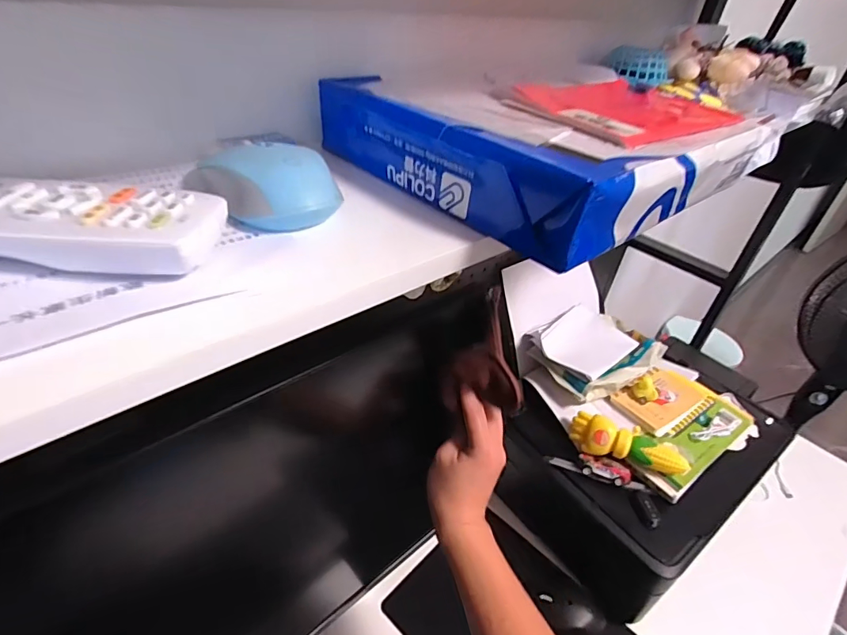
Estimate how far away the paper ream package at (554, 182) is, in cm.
37.2
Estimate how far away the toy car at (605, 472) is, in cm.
59.4
